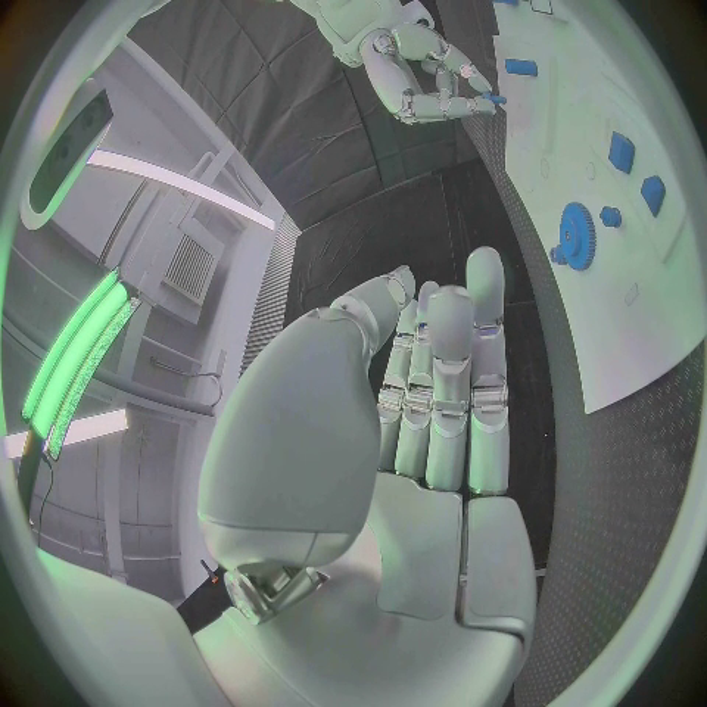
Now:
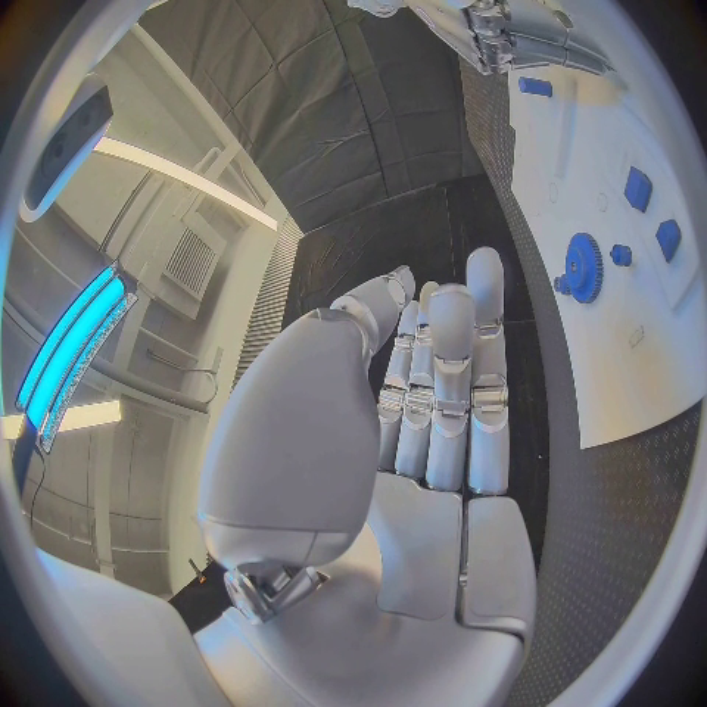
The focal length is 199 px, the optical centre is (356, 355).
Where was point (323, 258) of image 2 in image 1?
[322, 253]
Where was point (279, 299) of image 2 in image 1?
[279, 298]
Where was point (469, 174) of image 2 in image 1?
[464, 160]
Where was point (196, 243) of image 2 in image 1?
[194, 249]
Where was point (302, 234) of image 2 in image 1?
[300, 232]
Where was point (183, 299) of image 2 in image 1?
[184, 305]
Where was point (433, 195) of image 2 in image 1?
[429, 183]
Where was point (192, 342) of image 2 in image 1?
[195, 347]
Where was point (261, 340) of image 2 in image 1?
[264, 340]
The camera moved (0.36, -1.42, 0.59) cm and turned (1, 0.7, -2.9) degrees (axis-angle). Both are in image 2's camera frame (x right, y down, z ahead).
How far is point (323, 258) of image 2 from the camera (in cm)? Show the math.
In image 1: (322, 253)
Lens distortion: too large to triangulate
Depth by eye ≈ 114.4 cm
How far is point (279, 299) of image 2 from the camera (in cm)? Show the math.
In image 1: (279, 298)
Lens distortion: too large to triangulate
Depth by eye ≈ 119.4 cm
